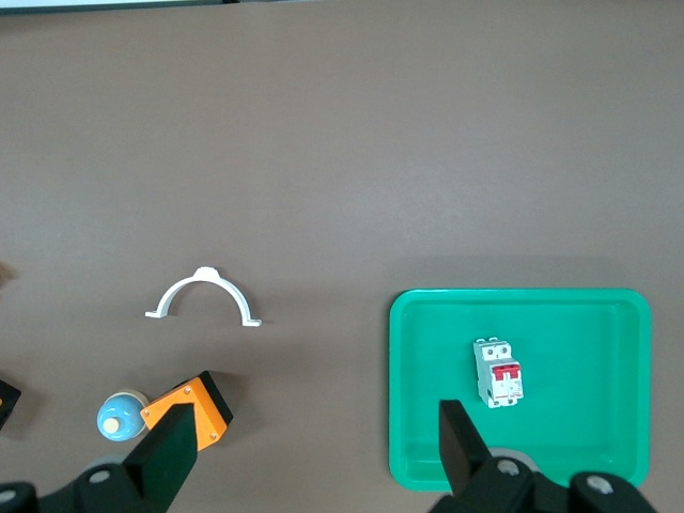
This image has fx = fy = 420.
Which one is farther, camera-wise: the point at (651,228) or the point at (188,467)?
The point at (651,228) is more distant.
Report the depth value at the point at (94,160). Report lengths in centimetres.
55.4 centimetres or so.
Could you estimate how far the tray at (398,386) is from the camera in centimetres?
52.6 centimetres, roughly.
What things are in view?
In view are a green tray, a white breaker with a red switch, a white arched piece, an orange and black block, a round blue object, a dark object at the left edge and black gripper fingers, all over a grey surface.
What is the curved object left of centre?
It is a white arched piece that looks like a plastic handle or bracket.
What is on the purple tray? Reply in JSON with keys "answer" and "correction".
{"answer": "a white circuit breaker with a red switch", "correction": "the tray is green, not purple"}
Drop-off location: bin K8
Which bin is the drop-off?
Bin K8
